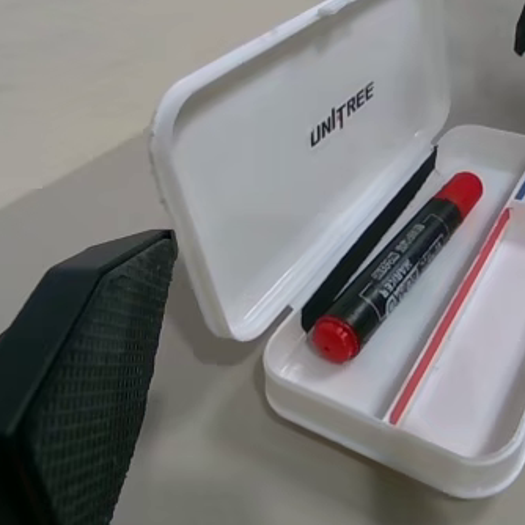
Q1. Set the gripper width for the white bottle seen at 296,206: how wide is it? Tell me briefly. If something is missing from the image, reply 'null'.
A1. null

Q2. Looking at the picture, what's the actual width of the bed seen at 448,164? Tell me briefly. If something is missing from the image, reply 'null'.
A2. null

